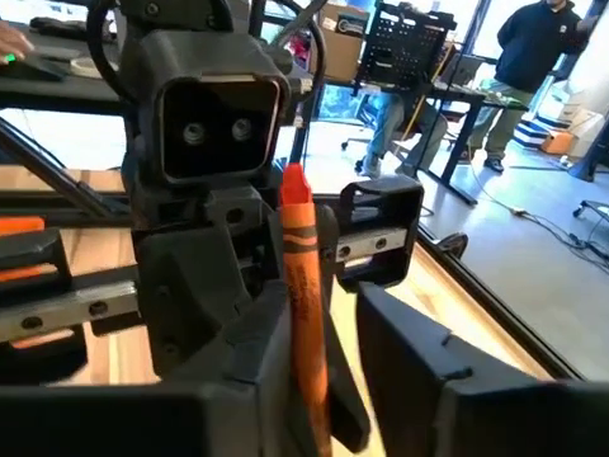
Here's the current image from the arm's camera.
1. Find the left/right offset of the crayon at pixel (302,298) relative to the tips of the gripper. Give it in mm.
Left 8 mm.
